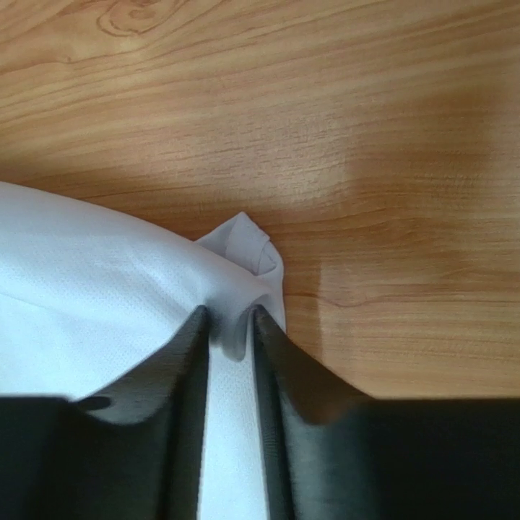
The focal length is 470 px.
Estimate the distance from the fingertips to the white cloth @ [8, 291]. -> The white cloth @ [8, 291] is 8.7 cm away.
